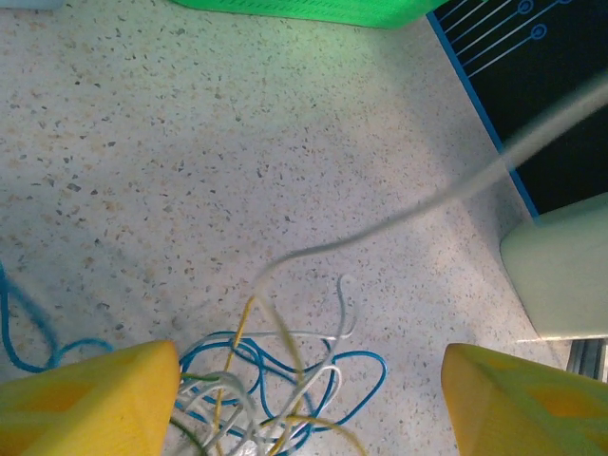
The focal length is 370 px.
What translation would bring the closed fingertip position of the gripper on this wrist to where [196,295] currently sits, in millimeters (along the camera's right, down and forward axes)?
(-52, -2, 80)

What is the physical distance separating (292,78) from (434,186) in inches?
6.72

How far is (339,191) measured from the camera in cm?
26.2

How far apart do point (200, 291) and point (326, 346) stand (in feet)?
0.264

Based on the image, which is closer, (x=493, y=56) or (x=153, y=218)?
(x=153, y=218)

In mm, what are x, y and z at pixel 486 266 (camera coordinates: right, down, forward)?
(181, 39, 364)

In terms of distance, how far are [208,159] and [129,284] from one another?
3.13 inches

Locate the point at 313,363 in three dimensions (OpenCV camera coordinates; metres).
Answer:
(0.005, 0.074, 0.202)

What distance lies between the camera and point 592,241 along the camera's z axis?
33.1cm

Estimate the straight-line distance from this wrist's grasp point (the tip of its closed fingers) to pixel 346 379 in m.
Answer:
0.132

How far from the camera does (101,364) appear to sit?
77mm

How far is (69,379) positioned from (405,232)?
259mm

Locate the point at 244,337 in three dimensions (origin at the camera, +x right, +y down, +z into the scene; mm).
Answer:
(-29, 54, 181)

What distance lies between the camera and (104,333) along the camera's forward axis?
145mm

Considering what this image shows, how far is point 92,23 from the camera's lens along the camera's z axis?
0.605ft

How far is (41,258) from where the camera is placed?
0.459ft

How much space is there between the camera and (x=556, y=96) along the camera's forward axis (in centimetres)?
48.0

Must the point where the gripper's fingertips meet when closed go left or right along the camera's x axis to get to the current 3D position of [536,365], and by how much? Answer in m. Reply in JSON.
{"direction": "right", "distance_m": 0.047}

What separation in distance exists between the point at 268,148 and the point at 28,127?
0.402 feet

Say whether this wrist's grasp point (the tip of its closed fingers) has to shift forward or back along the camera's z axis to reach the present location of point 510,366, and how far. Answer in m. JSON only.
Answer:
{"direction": "back", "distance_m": 0.017}

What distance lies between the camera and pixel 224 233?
0.193m

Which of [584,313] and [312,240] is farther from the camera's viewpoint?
[584,313]

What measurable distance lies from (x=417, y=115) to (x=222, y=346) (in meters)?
0.306

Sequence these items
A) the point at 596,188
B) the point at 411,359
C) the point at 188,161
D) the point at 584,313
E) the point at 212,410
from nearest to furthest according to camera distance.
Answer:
the point at 212,410
the point at 188,161
the point at 411,359
the point at 584,313
the point at 596,188

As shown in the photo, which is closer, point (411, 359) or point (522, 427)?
point (522, 427)

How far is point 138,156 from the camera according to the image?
17.7 cm

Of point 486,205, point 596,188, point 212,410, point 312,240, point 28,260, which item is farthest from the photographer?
point 596,188
